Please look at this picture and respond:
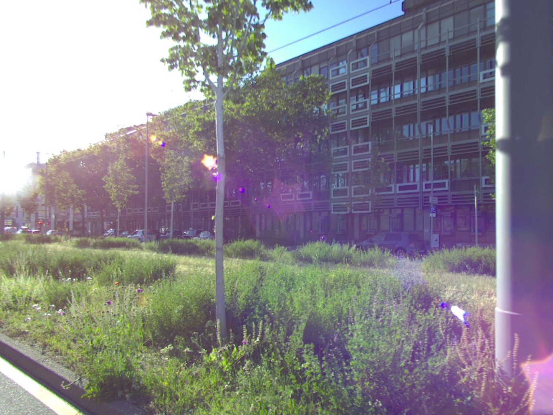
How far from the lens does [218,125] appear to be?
4.62 metres

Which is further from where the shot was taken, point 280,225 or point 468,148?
point 280,225

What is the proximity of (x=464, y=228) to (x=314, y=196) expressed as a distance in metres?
16.5

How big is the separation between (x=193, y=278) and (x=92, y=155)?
209ft

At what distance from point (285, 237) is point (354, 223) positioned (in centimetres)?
709

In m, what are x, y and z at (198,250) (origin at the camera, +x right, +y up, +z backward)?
(-3.73, -2.04, -20.17)

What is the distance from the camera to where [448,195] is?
33.6m

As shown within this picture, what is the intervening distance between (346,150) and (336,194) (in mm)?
4522

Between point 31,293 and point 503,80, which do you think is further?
point 31,293

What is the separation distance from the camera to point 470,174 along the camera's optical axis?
3346cm

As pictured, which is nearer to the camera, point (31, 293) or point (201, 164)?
point (31, 293)

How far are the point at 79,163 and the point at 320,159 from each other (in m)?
44.4

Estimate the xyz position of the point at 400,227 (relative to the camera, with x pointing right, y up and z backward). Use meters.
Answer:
(11.53, -1.76, -37.77)

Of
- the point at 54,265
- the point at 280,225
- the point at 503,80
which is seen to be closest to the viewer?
the point at 503,80

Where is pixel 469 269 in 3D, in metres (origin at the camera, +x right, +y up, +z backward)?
(5.70, -1.77, -11.92)

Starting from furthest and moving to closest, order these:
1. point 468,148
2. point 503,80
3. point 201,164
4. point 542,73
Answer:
point 201,164, point 468,148, point 503,80, point 542,73

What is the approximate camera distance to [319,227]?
1754 inches

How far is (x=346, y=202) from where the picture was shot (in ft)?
135

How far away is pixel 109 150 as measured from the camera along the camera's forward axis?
205ft

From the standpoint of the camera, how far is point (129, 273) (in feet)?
30.1

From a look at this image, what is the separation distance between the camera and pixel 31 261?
12.6 meters

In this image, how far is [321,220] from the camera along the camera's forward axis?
44.5 m

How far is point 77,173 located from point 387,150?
51.4m
